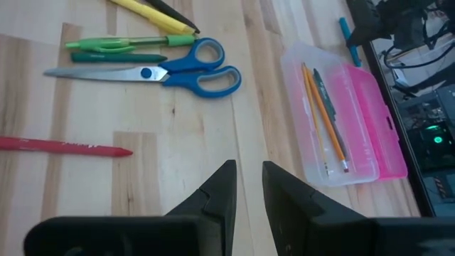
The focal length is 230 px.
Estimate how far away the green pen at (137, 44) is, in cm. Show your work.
Physical span ≈ 12.7 cm
Edges: (66, 47), (193, 42)
Span in the image = √((193 − 66)² + (47 − 42)²) = 127 px
Depth = focal length × physical span / span in the image = 230 × 12.7 / 127 = 23.0 cm
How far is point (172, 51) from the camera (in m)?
0.260
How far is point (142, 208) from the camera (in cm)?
19.3
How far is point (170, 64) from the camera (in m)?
0.244
